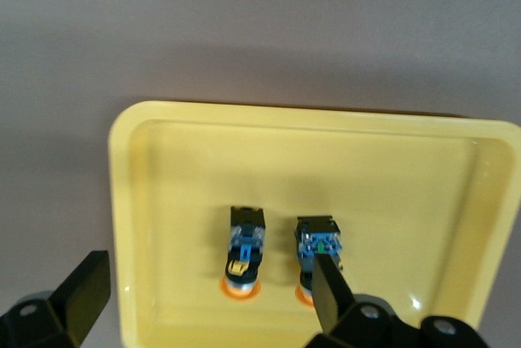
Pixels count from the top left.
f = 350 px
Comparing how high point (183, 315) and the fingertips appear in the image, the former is lower.
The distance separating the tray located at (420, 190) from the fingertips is 8.9 inches.
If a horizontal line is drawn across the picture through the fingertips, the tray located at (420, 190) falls above it.
